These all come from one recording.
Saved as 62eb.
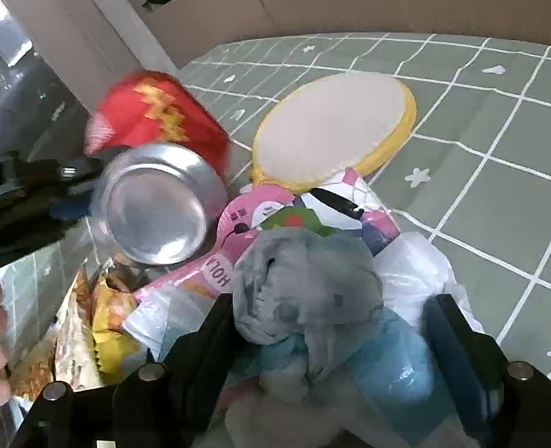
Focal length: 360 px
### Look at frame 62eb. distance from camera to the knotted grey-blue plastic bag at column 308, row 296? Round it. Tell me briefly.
It's 10 cm away.

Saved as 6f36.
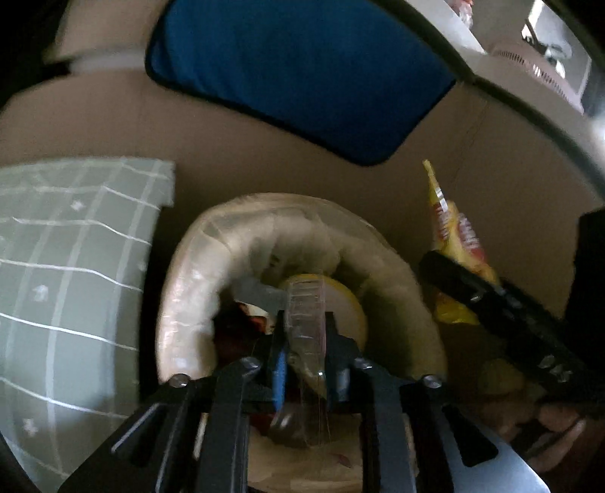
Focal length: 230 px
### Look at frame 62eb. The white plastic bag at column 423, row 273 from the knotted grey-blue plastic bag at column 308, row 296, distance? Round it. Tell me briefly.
roughly 4 cm

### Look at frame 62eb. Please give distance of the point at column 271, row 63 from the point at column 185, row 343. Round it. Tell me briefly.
About 32 cm, straight-line.

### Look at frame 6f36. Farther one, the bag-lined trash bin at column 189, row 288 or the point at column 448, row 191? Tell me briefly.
The point at column 448, row 191, I'd say.

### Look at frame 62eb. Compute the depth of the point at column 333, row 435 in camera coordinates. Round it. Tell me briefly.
Maybe 10 cm.

